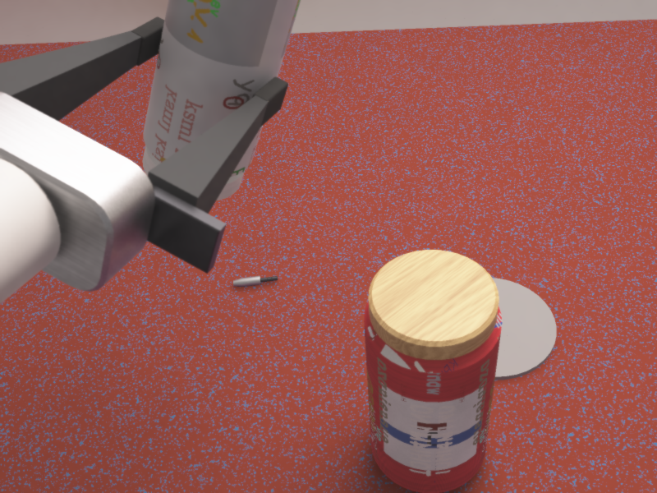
Which of the two, the jar at pixel (431,367) or the plug at pixel (252,281), is further from the camera? the plug
What's nearer the camera in this picture, the spot at (245,104) or the spot at (526,351)? the spot at (245,104)
Quick one: depth of the spot at (476,406)? 45.5 centimeters
How far does the camera sit from the spot at (443,360)? 42.0 centimeters
Could you check if the spot at (456,64) is closer to the camera than 200 centimeters? yes
From this vantage point, how far off is the spot at (383,6)? 229.8 centimeters
Tell me the distance from the viewpoint to the spot at (346,375). 58.4 centimeters
Now find how far the plug at pixel (252,281) is from the jar at pixel (431,367). 25.8 centimeters
